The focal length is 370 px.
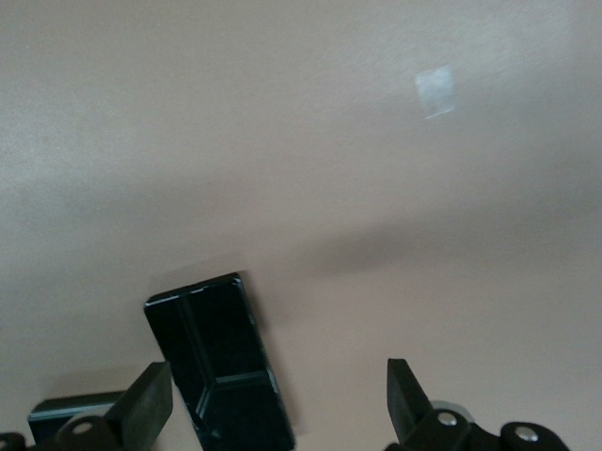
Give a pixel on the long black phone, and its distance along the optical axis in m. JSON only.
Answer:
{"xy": [220, 363], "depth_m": 0.269}

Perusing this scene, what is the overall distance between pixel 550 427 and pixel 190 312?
0.334 m

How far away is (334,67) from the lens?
23.3 centimetres

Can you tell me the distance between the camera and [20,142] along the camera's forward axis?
0.227m

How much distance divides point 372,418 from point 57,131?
319 mm

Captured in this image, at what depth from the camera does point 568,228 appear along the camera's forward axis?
279mm

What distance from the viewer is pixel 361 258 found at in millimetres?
269

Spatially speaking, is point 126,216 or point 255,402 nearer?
point 126,216

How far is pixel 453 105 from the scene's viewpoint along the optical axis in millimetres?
247

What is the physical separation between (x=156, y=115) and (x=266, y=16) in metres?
0.092

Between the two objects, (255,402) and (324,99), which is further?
(255,402)

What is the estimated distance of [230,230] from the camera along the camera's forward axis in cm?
25.5

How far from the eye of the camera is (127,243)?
0.251 m

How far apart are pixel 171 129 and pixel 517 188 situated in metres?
0.247

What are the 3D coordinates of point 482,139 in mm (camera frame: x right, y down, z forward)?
(125, -63, 255)

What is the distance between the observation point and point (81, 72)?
22.0 cm

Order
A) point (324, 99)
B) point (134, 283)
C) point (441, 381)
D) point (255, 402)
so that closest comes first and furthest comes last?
point (324, 99) < point (134, 283) < point (255, 402) < point (441, 381)

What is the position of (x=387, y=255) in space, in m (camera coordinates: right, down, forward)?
(0.062, 0.019, 0.270)
